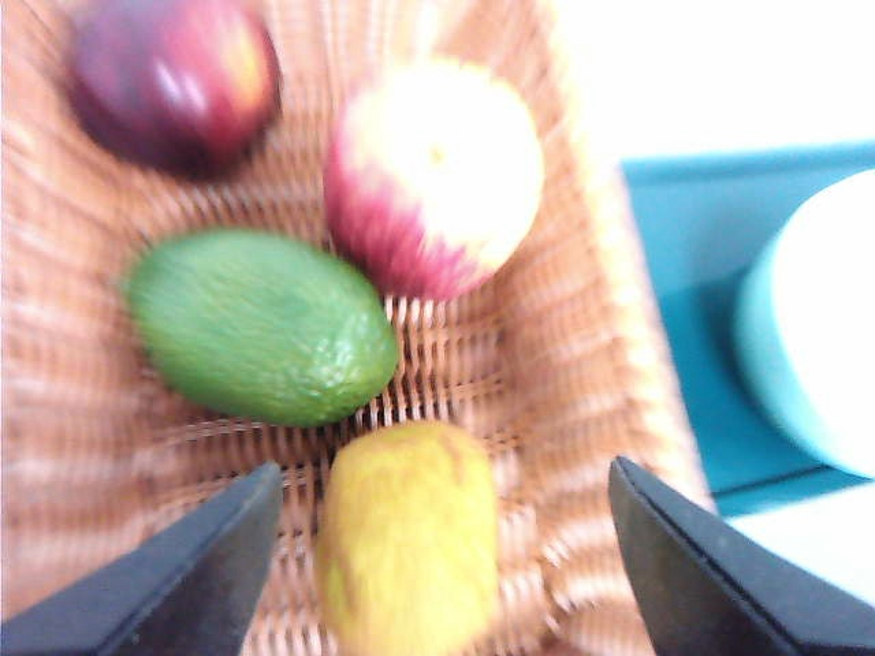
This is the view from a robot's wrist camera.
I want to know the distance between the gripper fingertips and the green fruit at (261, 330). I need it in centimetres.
8.3 cm

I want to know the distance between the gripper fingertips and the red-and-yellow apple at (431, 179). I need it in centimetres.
9.5 cm

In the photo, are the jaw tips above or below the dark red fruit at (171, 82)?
below

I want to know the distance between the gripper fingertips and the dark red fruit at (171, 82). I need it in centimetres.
14.9 cm

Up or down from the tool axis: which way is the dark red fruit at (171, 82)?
up

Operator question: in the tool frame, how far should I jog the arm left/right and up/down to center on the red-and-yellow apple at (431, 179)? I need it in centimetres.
0.6 cm left and 4.8 cm up

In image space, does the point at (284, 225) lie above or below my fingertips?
above

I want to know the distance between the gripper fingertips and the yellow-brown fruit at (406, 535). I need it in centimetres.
5.5 cm

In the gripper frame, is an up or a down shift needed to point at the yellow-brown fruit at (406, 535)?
down

